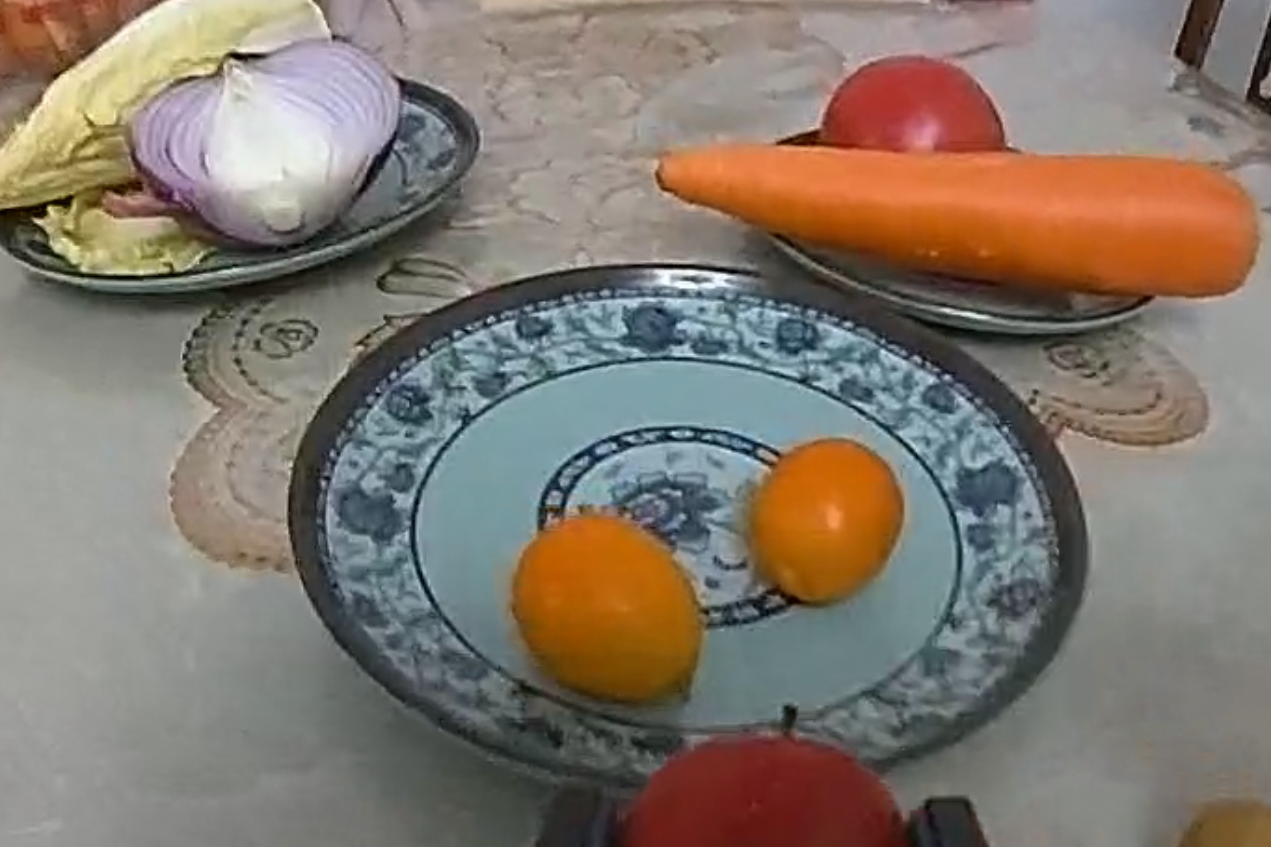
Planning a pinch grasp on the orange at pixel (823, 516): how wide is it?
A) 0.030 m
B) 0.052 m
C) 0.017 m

A) 0.030 m

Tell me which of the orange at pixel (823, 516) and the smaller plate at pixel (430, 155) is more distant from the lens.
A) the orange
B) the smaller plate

B) the smaller plate

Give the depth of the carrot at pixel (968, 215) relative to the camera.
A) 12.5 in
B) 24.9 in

A) 12.5 in

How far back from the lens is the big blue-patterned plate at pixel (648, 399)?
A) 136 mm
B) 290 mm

B) 290 mm

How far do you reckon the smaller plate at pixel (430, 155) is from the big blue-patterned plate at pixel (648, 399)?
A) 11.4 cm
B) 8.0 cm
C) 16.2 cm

C) 16.2 cm

